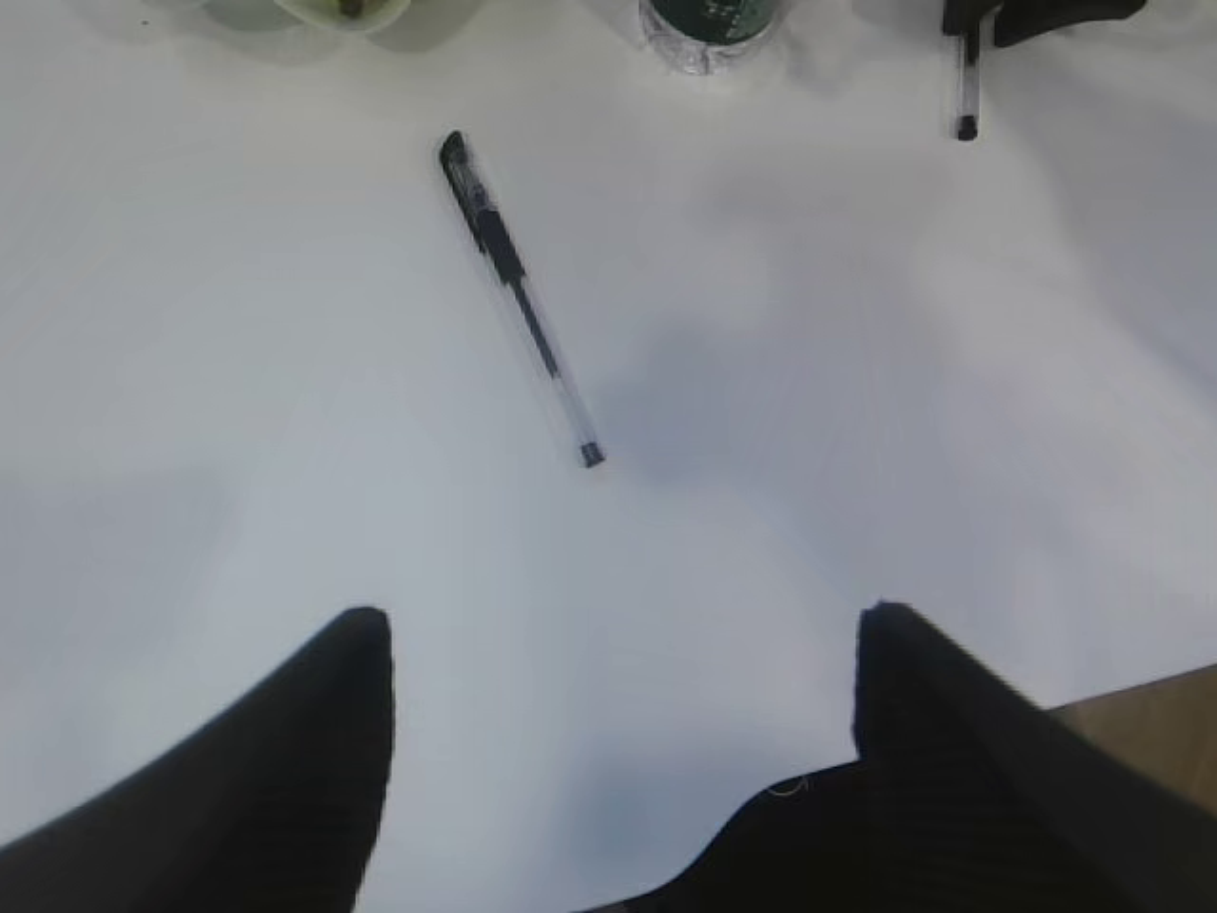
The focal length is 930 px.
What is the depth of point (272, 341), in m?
0.365
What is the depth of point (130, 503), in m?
0.344
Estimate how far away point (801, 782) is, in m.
0.357
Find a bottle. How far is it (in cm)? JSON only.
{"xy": [704, 37], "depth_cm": 39.2}
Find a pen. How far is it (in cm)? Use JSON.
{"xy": [483, 219], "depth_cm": 38.3}
